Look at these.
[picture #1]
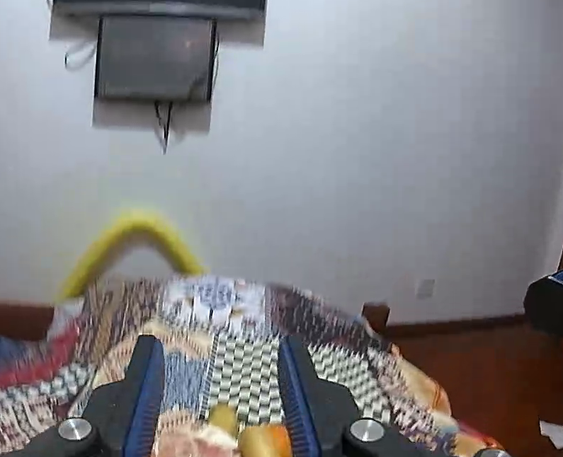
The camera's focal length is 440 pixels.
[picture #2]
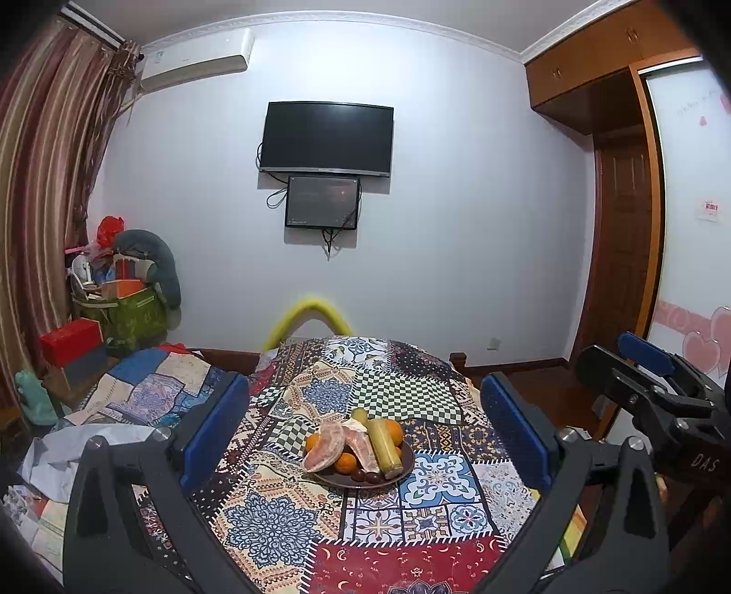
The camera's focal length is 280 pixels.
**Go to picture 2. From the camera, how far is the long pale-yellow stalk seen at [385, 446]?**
The depth of the long pale-yellow stalk seen at [385, 446] is 0.40 m.

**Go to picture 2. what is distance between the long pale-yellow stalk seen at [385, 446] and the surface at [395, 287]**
The long pale-yellow stalk seen at [385, 446] and the surface at [395, 287] are 1.31 m apart.

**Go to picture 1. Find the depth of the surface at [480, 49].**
The scene depth at the surface at [480, 49] is 1.66 m.

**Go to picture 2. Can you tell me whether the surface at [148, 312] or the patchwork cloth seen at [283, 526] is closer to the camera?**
In the depth comparison of the surface at [148, 312] and the patchwork cloth seen at [283, 526], the closer one is the patchwork cloth seen at [283, 526].

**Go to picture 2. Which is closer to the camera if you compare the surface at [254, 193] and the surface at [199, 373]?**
Checking the surface at [254, 193] against the surface at [199, 373], the one with less depth is the surface at [199, 373].

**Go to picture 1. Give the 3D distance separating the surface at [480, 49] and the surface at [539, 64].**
A straight line from the surface at [480, 49] to the surface at [539, 64] would be 0.41 m long.

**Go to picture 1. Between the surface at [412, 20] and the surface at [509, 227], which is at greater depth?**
Of the surface at [412, 20] and the surface at [509, 227], the more remote from the camera is the surface at [509, 227].

